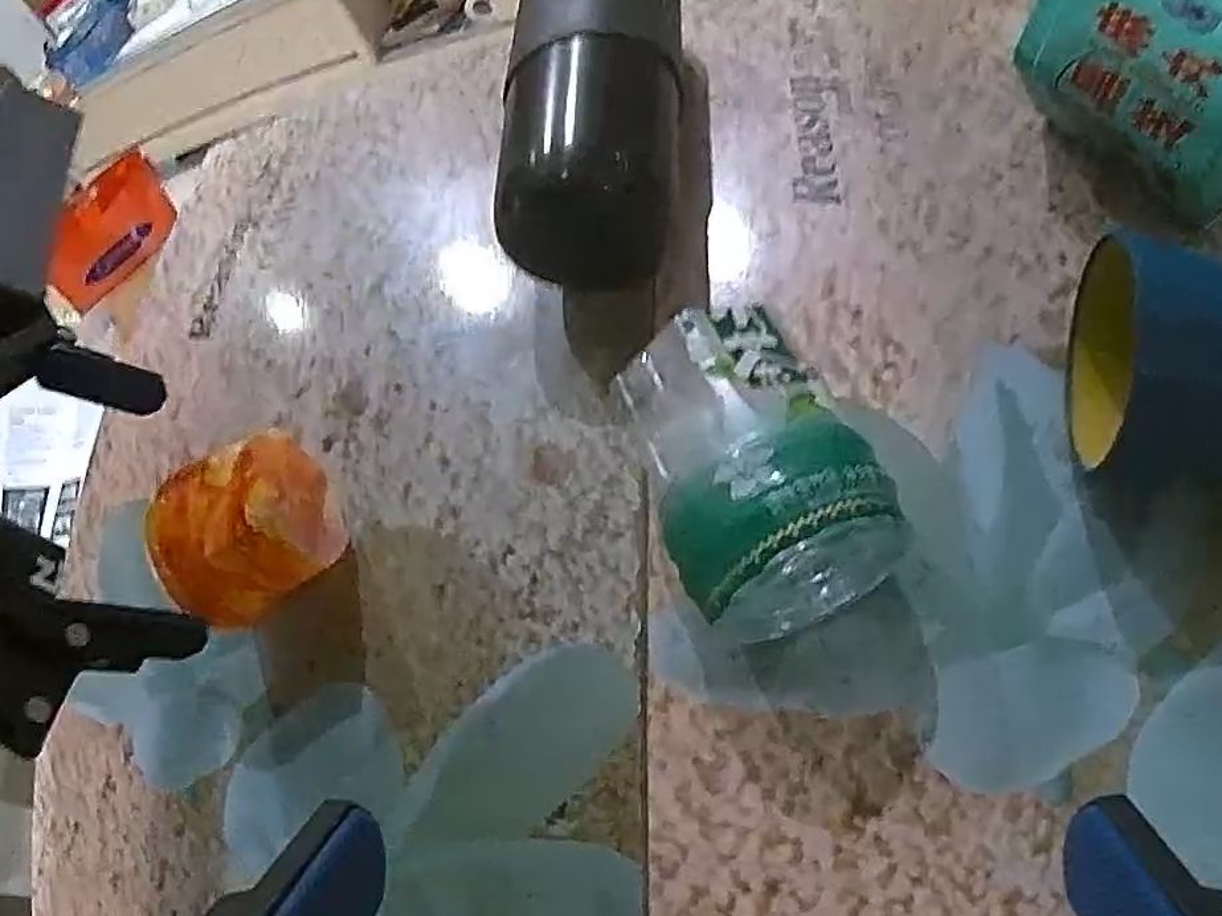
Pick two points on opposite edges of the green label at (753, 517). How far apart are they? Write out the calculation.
Actual size ~ 5.8 cm
Edge pixels: (674, 561), (872, 452)
Size in pixels = sqrt((872 - 674)**2 + (561 - 452)**2) = 226 px
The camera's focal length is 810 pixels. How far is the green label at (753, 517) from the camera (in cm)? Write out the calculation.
Depth = focal length * actual size / size in pixels = 810 * 5.8 / 226 = 20.8 cm
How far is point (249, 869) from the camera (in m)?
0.253
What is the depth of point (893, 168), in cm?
30.2
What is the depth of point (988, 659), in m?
0.236
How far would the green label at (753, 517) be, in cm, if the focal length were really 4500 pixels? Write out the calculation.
Depth = focal length * actual size / size in pixels = 4500 * 5.8 / 226 = 115.5 cm
